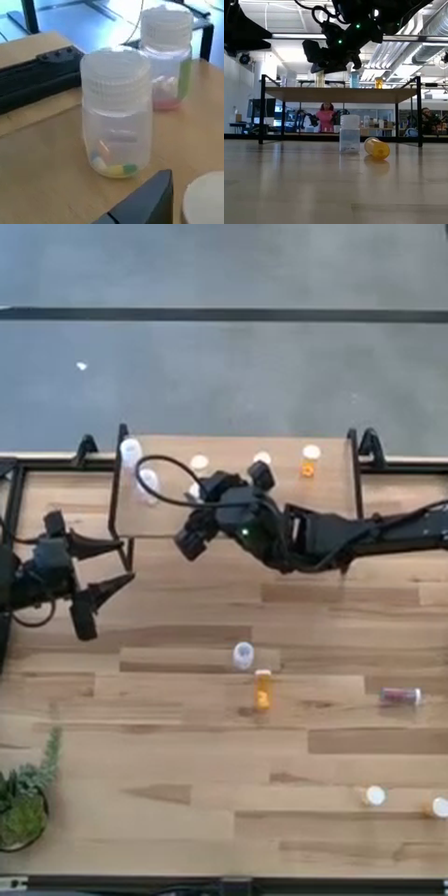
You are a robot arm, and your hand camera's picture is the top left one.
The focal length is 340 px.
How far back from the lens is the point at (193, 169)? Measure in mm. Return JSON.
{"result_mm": 182}

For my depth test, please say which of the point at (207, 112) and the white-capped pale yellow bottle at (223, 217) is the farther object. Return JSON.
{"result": "point at (207, 112)"}

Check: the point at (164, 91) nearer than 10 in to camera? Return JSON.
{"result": true}

